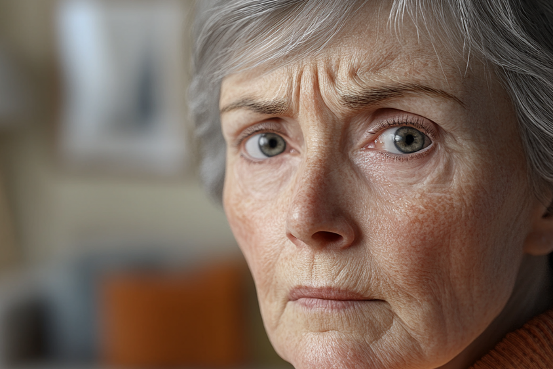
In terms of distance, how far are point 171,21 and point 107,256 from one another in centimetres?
128

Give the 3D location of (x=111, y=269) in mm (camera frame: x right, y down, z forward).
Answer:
(-736, 377, 3121)

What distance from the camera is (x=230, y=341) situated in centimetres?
287

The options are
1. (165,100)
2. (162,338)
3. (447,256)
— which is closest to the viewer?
(447,256)

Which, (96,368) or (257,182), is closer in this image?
(257,182)

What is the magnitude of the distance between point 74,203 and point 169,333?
1372mm

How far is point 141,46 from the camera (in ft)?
12.3

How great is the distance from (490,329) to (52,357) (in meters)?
2.90

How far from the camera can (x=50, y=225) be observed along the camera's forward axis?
3.92 meters

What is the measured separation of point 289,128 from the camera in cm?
56

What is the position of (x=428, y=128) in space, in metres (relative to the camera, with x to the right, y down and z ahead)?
(0.11, -0.04, 0.52)

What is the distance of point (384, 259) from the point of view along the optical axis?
506mm

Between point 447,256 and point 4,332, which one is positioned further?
point 4,332

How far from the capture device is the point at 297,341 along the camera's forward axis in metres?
0.54

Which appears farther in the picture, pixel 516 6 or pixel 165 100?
pixel 165 100

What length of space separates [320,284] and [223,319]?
240 cm

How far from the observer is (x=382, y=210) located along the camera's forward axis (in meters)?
0.51

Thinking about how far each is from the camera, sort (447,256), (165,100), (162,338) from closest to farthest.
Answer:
(447,256)
(162,338)
(165,100)

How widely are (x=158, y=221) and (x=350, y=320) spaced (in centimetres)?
338

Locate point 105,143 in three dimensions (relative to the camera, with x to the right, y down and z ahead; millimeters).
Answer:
(-931, -225, 3822)

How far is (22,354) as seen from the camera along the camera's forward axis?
3.04 metres

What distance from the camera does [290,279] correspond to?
543 millimetres

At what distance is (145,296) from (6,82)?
137 centimetres
